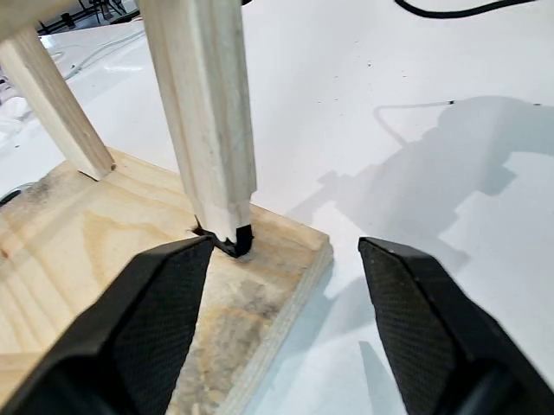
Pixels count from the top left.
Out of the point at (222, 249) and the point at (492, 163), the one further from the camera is the point at (492, 163).
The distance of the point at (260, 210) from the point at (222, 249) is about three centimetres.
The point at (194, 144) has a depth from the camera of ten centimetres.
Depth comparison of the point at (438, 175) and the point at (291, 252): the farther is the point at (438, 175).
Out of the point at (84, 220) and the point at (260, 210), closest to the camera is the point at (260, 210).
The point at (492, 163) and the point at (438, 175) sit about three centimetres from each other.
